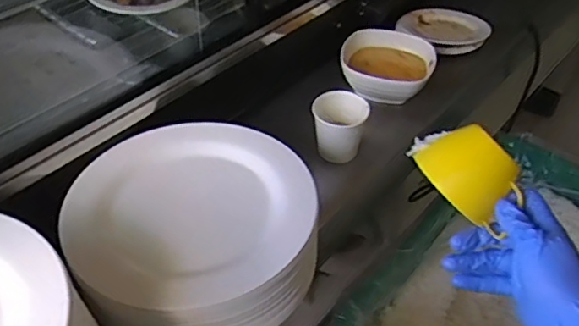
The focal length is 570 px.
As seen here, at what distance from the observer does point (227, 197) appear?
1.969ft

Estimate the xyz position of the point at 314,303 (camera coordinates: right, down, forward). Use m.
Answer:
(0.050, 0.274, 1.112)

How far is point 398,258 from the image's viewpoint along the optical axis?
31.54 inches

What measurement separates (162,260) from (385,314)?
1.321ft

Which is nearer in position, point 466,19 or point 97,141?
point 97,141

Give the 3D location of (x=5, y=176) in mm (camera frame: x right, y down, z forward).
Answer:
(-288, 14, 584)

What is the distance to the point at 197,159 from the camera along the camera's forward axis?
63.0 centimetres

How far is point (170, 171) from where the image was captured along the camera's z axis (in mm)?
620

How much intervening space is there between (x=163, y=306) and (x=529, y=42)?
0.863 m

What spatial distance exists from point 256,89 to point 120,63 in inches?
7.48

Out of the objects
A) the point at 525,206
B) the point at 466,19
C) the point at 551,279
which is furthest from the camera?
the point at 466,19

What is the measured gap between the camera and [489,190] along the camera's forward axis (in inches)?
19.54

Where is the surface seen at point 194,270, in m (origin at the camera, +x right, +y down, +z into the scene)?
(-0.087, 0.099, 0.528)

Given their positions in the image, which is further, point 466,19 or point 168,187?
point 466,19

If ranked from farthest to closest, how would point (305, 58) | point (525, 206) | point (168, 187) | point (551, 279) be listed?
point (305, 58) → point (168, 187) → point (525, 206) → point (551, 279)

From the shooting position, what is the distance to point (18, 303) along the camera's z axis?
399mm

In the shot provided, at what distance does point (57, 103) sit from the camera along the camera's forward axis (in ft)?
2.194

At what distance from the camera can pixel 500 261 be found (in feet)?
1.641

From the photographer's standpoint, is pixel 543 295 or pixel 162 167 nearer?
pixel 543 295

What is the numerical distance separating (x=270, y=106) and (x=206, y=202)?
280mm

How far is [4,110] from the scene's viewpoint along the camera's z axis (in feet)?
2.119

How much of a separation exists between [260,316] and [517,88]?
0.885 m

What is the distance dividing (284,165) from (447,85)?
1.678 ft
